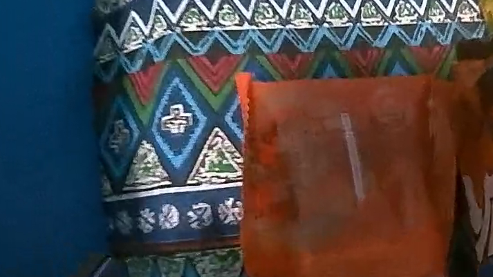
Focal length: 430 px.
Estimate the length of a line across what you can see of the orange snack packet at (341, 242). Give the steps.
Real size ≈ 7.9 cm
Edges: (243, 257), (451, 226)
Size in pixels = √((451 − 243)² + (257 − 226)²) = 210 px
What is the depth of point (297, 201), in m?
0.155
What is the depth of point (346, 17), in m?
0.204
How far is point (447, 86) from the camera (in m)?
0.177
